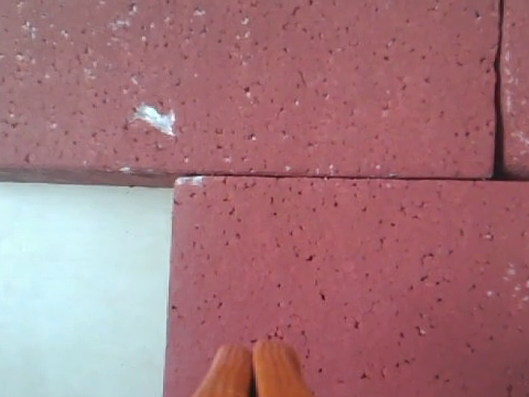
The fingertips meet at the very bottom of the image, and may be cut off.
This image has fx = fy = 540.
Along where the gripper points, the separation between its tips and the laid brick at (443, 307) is 6.3 centimetres.
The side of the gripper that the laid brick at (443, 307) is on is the right.
